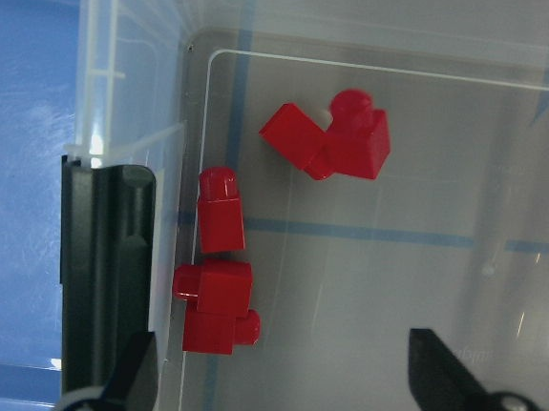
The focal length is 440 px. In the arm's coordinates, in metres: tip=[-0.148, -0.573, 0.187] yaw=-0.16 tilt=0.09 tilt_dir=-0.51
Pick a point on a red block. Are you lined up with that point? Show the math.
Red block: pixel (219, 205)
Going straight down, the gripper lands at: (245, 233)
Gap right in the picture ≈ -0.019 m
Gap up in the picture ≈ 0.021 m
Picture right, in the arm's axes = (cos(yaw), sin(yaw)) = (cos(-0.16), sin(-0.16)) = (0.987, -0.159)
Picture up, in the arm's axes = (-sin(yaw), cos(yaw)) = (0.159, 0.987)
Move = gap right * picture right + gap up * picture up = -0.019 * (0.987, -0.159) + 0.021 * (0.159, 0.987) = (-0.015, 0.024) m
Target = tip + move = (-0.148, -0.573) + (-0.015, 0.024) = (-0.163, -0.549) m
Length of the move = sqrt((-0.015)^2 + 0.024^2) = 0.028 m
Lined up (within 0.02 m)? 0.028 >= 0.02, so no
